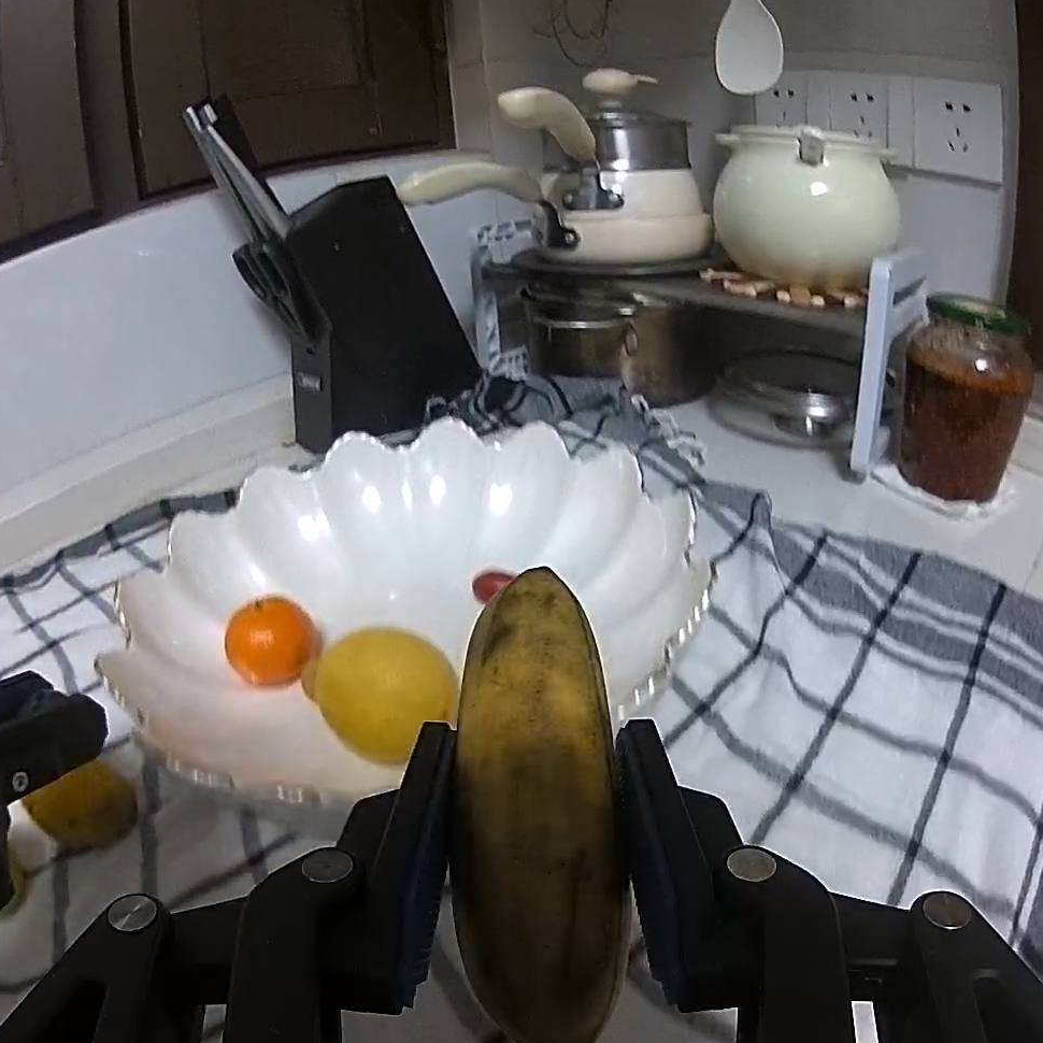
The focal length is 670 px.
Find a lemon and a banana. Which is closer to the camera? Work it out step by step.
Lemon: at (379, 682), depth ≈ 24.7 cm
Banana: at (534, 861), depth ≈ 9.2 cm
Comparison: 9.2 < 24.7
Closer to the camera: banana
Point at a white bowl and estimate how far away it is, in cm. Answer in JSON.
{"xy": [379, 537], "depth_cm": 40.3}
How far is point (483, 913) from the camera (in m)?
0.091
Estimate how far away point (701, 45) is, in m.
0.526
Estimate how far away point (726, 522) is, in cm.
40.4
